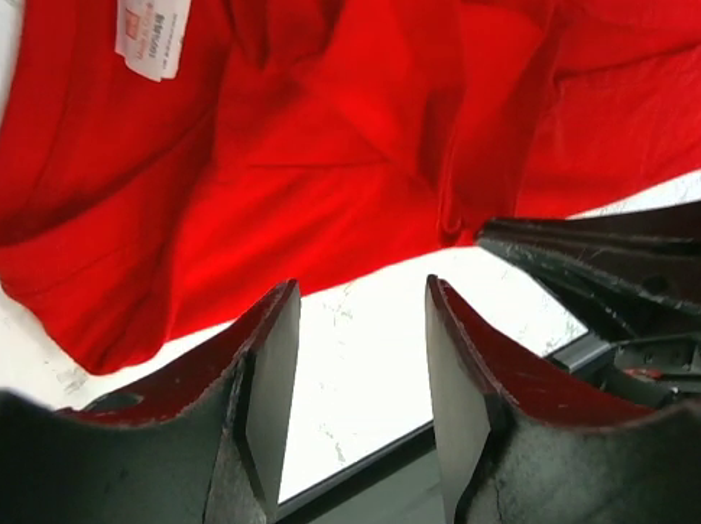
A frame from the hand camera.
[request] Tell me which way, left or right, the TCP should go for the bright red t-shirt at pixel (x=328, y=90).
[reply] Left.
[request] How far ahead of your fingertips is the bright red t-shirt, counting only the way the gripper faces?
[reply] 3.6 inches.
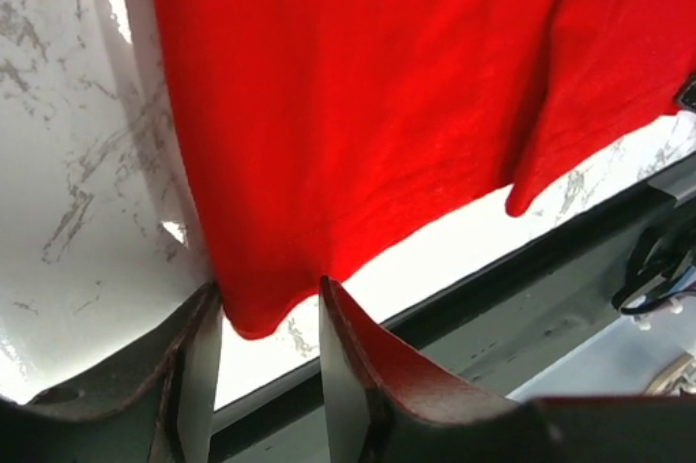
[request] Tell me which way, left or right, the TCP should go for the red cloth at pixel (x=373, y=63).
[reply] Right.
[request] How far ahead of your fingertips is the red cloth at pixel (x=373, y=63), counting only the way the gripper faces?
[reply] 1.3 inches.
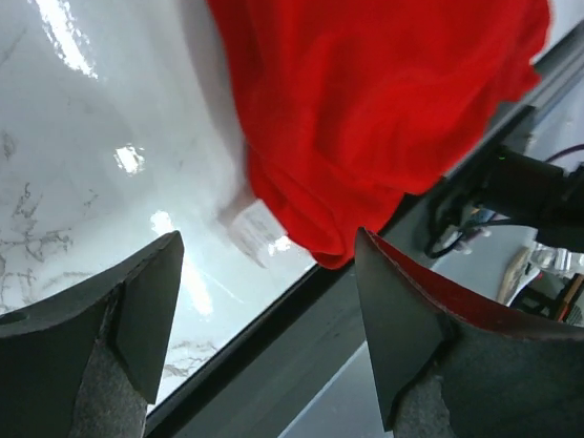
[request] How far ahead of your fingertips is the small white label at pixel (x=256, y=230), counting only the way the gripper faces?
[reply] 1.4 inches.
